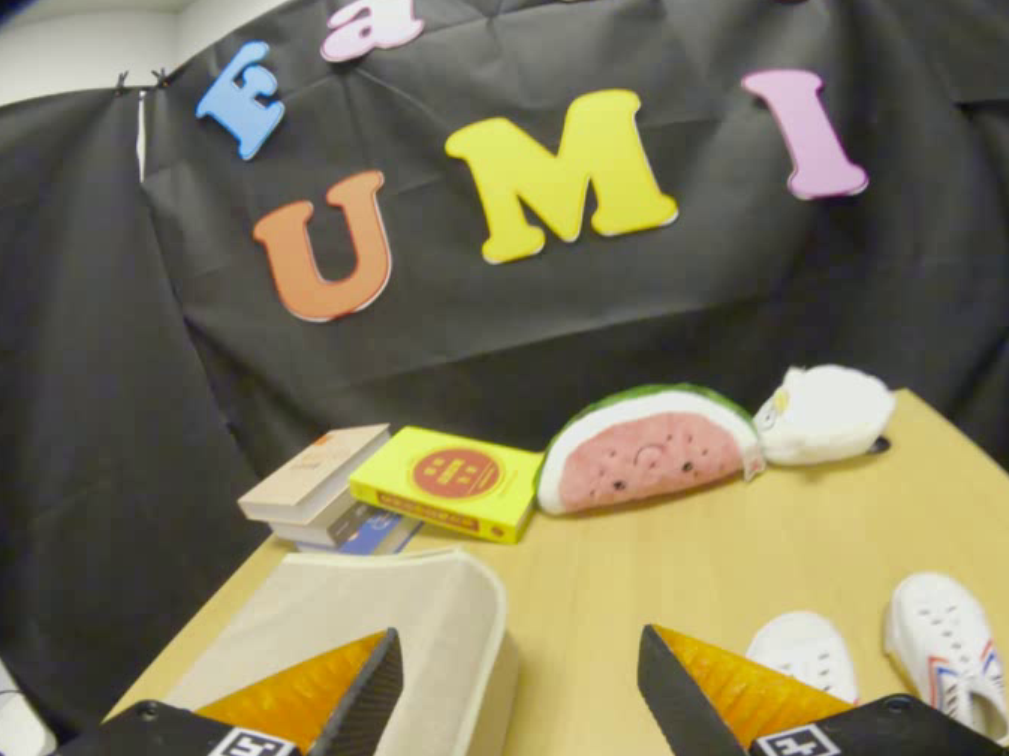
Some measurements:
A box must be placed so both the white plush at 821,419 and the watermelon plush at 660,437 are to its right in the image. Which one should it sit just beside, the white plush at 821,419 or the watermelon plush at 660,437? the watermelon plush
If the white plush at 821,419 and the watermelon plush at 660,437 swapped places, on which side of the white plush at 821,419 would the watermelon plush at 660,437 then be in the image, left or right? right
